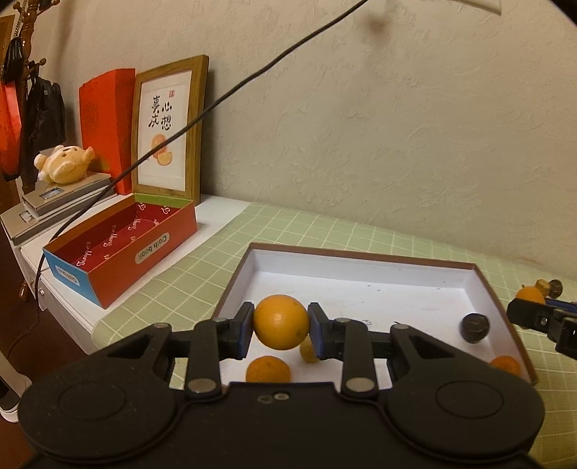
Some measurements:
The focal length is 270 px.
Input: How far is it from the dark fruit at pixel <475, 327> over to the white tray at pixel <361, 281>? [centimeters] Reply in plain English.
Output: Roughly 16.9 cm in a straight line.
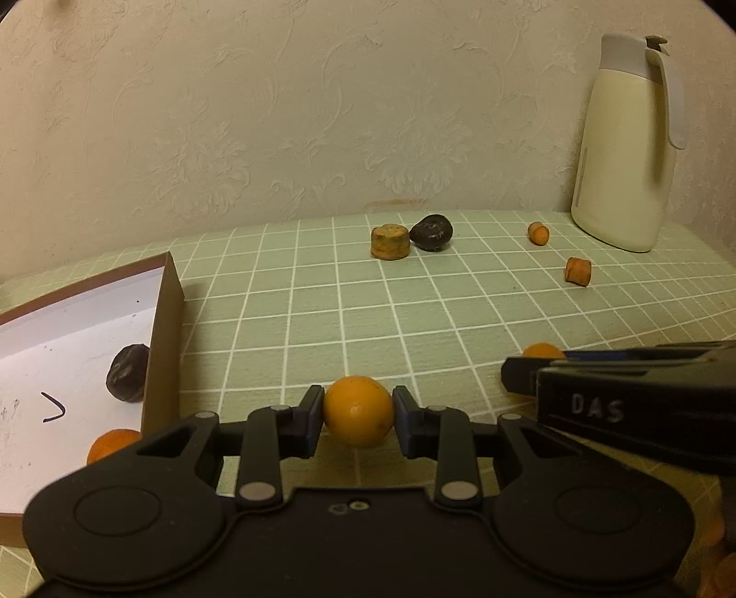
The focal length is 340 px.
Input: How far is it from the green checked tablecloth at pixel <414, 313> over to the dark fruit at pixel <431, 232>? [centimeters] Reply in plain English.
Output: Roughly 10.1 cm in a straight line.
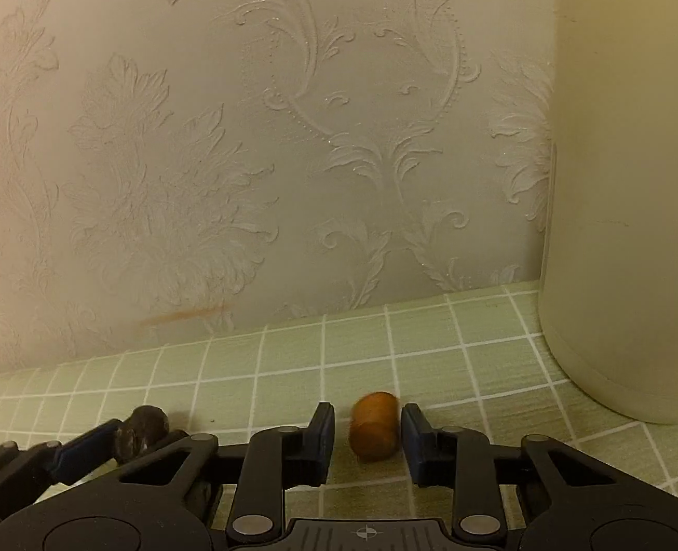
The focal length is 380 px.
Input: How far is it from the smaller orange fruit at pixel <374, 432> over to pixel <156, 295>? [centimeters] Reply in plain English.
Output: Roughly 18.2 cm in a straight line.
